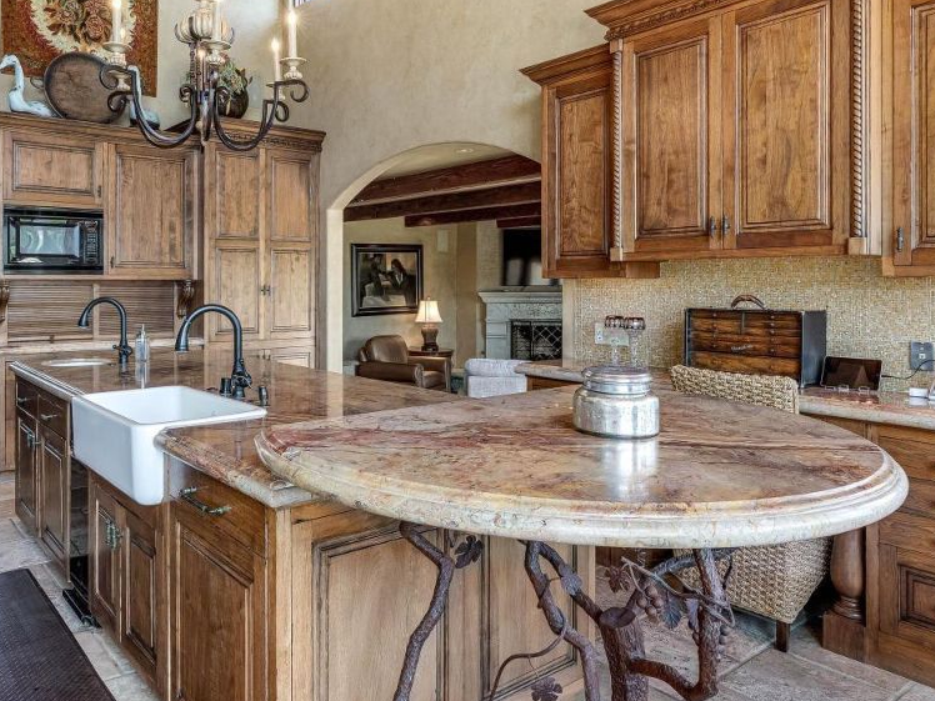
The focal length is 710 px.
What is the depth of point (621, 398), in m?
1.412
